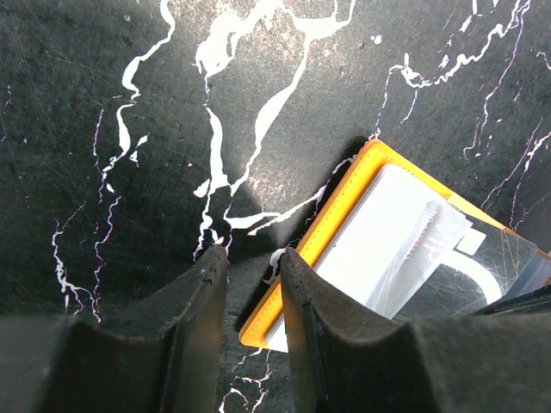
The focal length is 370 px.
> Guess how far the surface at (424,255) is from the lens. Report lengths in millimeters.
171 mm
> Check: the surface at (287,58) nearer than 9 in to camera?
yes
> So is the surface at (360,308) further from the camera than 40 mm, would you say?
yes
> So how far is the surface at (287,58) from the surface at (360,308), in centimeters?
8.7 cm
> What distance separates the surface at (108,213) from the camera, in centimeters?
12.8 cm
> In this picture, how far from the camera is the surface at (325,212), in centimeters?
15.2 cm
